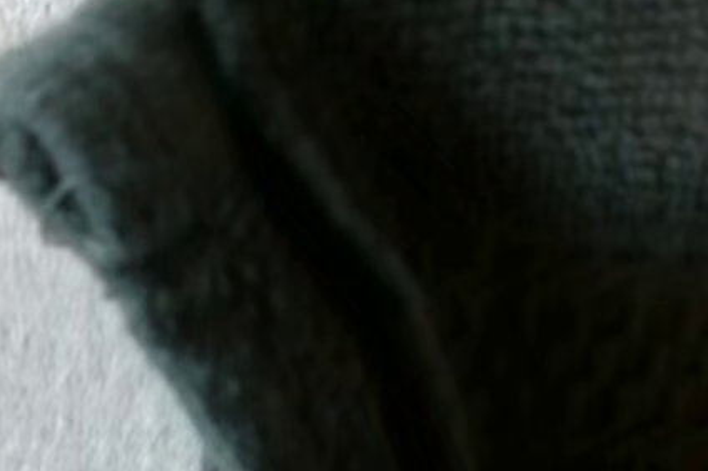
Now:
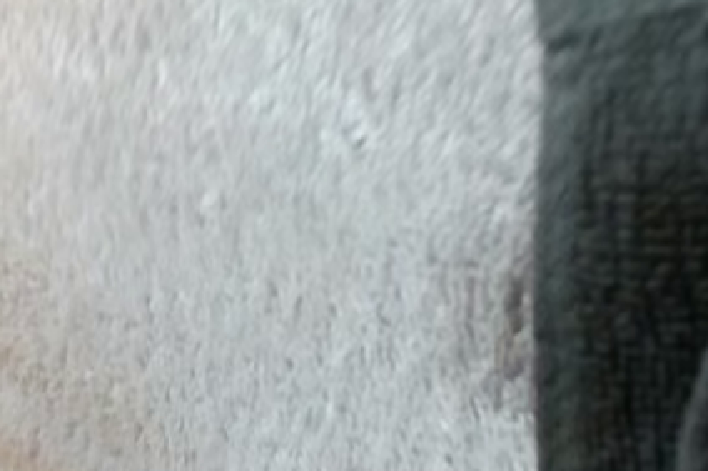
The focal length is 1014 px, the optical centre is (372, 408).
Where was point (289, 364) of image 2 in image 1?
[24, 391]
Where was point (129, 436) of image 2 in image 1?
out of view
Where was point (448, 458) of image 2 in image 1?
[153, 448]
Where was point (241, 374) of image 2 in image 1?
out of view
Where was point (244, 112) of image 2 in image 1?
out of view
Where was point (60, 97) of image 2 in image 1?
out of view
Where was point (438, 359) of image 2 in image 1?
[135, 371]
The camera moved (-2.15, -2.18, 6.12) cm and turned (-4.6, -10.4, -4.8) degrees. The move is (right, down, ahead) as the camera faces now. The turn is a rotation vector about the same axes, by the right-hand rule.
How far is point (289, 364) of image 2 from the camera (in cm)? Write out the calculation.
Same point in image 1: (24, 391)
Lens distortion: small
Without the rotation = (24, 391) rotated by (4.6, 10.4, 4.8) degrees = (224, 291)
Parallax in y = 291 − 364 = -73 px
Pixels from centre = 291 − 408 = -117 px
Depth = (focal length × move down − pixels from centre × move ahead) ÷ parallax = (1014 × (-2.18) − (-117) × 6.12) ÷ (-73) = (-2210.52 − (-716.04)) ÷ (-73) = -1494.48 ÷ (-73) = 20.5 cm
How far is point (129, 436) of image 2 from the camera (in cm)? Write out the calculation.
Same point in image 1: out of view, so can't triangulate
Depth by eye ≈ 25.2 cm
